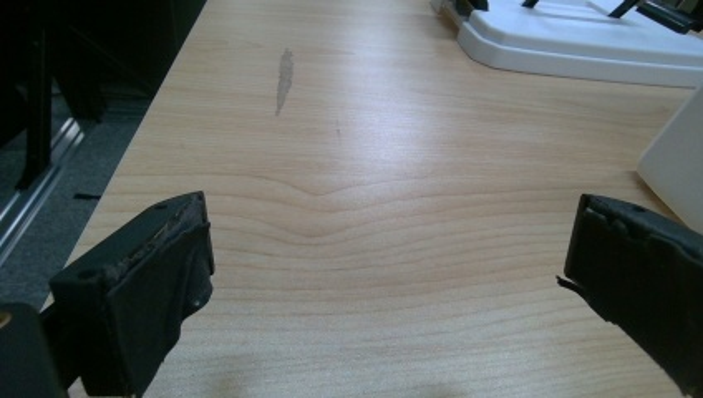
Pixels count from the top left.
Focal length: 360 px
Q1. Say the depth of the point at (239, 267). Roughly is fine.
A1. Close to 12 centimetres.

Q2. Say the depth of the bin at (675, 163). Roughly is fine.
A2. Close to 17 centimetres.

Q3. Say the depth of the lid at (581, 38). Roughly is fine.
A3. Close to 28 centimetres.

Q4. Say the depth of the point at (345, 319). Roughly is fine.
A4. Close to 12 centimetres.

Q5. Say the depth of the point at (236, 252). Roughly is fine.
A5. Close to 13 centimetres.

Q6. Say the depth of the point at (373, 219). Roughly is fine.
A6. Close to 15 centimetres.

